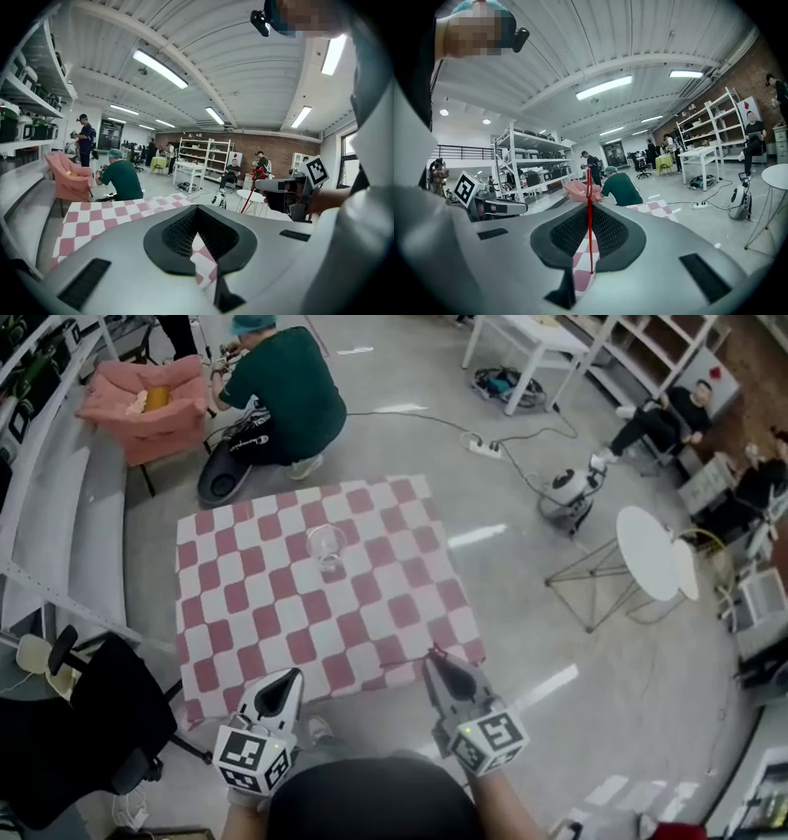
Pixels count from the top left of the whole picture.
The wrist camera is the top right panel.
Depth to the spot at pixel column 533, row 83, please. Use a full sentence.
From the lens, the spot at pixel column 533, row 83 is about 140.8 centimeters away.
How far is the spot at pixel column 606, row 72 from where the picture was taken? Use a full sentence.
The range from the camera to the spot at pixel column 606, row 72 is 159.3 centimeters.
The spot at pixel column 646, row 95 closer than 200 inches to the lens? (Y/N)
Y
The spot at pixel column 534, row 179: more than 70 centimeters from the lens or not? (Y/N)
Y
